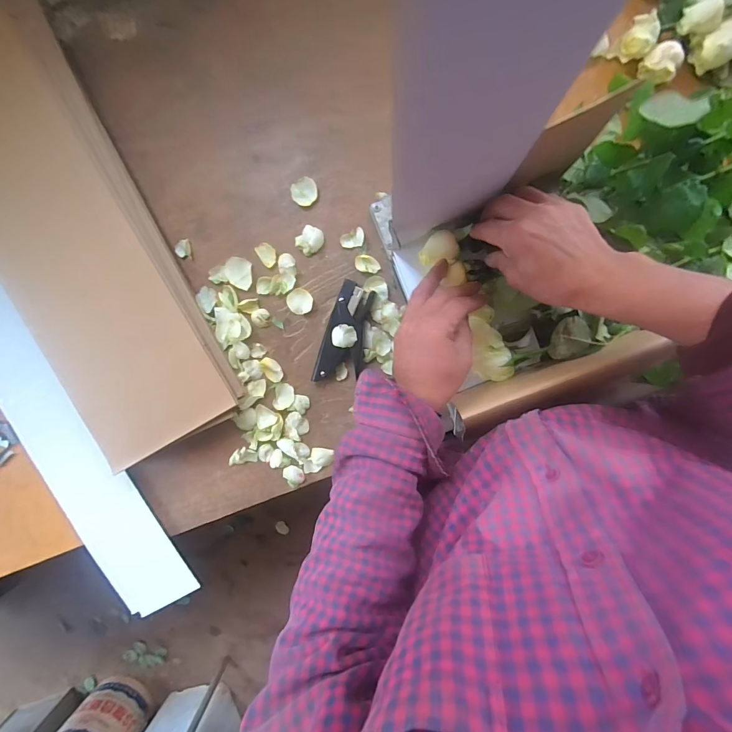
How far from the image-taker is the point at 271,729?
0.246m

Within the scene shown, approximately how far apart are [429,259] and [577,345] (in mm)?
176

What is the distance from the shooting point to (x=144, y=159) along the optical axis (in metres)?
0.545

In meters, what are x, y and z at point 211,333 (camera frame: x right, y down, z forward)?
(-0.221, -0.046, 0.535)

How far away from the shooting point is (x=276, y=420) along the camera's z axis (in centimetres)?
54.9

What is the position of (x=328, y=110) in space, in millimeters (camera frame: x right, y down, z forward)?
(-53, -359, 524)

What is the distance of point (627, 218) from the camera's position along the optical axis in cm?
41.0

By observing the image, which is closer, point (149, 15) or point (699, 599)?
point (699, 599)

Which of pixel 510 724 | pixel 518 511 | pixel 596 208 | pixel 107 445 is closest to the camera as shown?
pixel 510 724

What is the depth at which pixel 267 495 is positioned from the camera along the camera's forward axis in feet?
1.884

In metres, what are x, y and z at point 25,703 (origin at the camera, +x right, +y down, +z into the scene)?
(-1.207, 1.198, 1.322)

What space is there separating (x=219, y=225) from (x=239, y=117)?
0.500 ft

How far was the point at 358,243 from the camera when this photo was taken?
527 mm

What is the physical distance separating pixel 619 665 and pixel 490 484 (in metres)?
0.156

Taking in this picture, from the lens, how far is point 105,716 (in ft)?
4.036

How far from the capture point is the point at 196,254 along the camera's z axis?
0.557 m

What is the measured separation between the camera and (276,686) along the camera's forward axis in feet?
0.893

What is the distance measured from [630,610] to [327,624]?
0.214 m

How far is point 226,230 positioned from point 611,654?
0.595 metres

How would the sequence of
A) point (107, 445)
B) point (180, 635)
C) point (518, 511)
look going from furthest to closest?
point (180, 635)
point (107, 445)
point (518, 511)

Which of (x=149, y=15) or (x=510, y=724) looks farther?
(x=149, y=15)

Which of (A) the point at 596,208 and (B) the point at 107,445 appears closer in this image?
(A) the point at 596,208

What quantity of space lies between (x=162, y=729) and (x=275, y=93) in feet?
6.036
